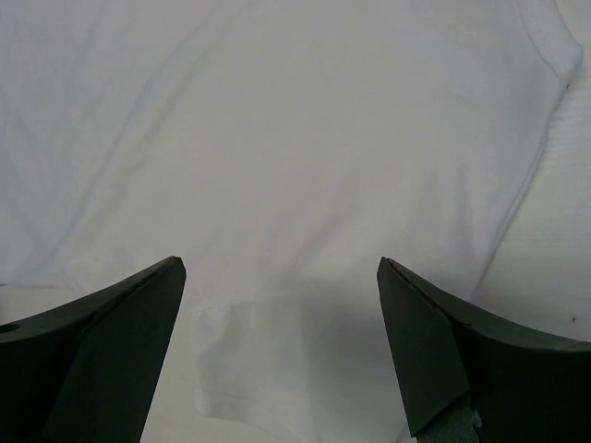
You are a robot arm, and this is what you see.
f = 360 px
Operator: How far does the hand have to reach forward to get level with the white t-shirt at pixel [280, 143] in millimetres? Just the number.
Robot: 111
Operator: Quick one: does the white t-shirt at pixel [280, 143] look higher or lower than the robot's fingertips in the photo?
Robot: higher
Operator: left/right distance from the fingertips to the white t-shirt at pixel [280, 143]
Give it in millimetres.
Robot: 5 left
